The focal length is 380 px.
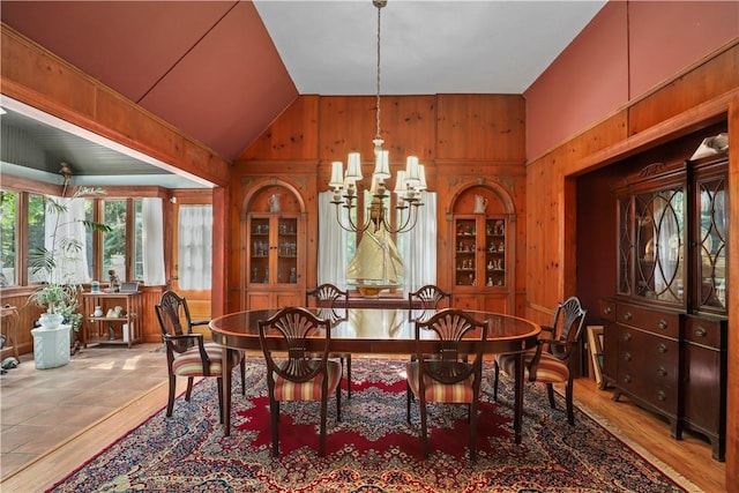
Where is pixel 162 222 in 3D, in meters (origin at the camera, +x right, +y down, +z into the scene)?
(-3.03, -0.35, 5.54)

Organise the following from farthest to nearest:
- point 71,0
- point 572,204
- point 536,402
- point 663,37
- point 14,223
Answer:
point 14,223
point 572,204
point 536,402
point 663,37
point 71,0

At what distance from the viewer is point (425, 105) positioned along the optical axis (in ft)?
17.3

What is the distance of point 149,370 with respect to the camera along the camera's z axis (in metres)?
4.18

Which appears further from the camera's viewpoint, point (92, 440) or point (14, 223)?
point (14, 223)

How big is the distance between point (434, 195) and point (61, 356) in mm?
4887

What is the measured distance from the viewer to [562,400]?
3.30m

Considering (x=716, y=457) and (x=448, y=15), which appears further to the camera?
(x=448, y=15)

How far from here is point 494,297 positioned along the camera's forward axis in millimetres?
5137

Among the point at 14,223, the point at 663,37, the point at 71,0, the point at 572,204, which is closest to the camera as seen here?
the point at 71,0

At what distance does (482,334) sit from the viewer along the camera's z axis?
2484 millimetres

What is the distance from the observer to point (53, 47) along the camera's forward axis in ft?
7.72

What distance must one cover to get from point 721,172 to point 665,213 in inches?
22.7

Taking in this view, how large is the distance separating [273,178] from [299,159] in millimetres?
450

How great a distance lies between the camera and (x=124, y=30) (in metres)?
2.59

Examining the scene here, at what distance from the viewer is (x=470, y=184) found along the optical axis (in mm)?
5172

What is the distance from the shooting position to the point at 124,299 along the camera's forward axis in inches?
214

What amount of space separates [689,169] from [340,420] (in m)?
3.10

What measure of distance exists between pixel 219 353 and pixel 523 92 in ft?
15.9

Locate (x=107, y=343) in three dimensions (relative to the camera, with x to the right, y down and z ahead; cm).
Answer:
(-364, 135, 528)

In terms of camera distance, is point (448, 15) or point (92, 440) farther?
point (448, 15)

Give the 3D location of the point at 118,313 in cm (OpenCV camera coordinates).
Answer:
(-347, 93, 525)

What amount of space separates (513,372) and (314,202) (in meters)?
3.42
